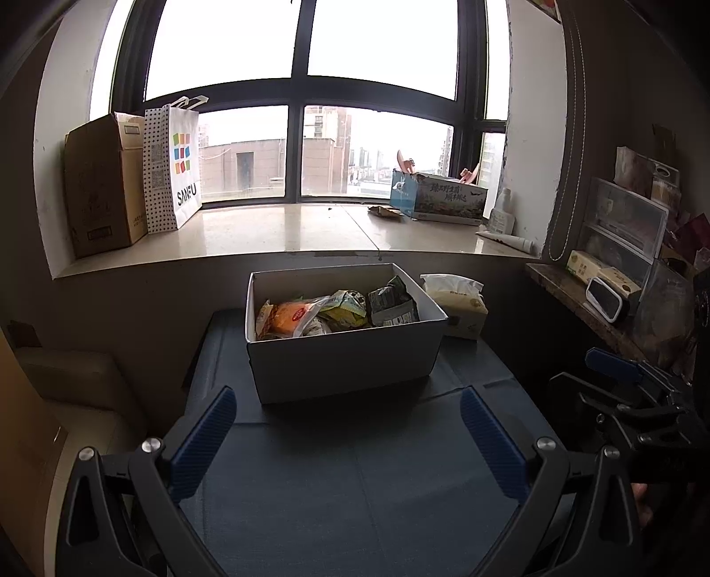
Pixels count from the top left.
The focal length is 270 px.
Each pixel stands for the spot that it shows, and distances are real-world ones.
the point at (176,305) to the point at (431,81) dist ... 1252 millimetres
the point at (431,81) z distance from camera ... 825 millimetres
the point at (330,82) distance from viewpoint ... 771 millimetres
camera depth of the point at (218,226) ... 714 millimetres
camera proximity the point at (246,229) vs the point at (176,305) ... The point at (176,305)
